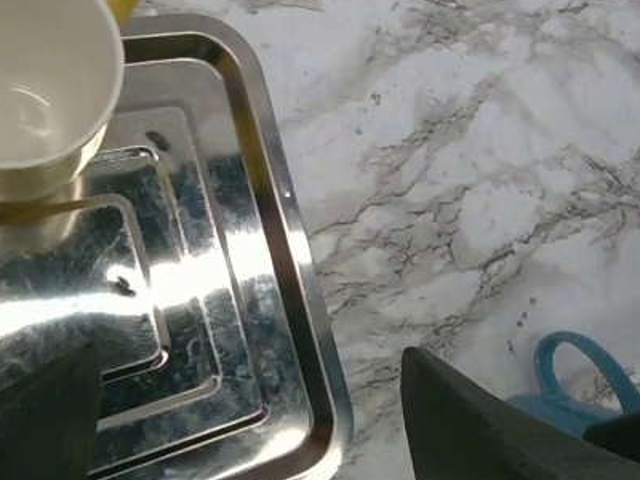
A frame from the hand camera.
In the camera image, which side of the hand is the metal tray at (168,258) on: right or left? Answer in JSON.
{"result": "left"}
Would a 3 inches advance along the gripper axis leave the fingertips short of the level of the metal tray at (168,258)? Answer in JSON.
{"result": true}
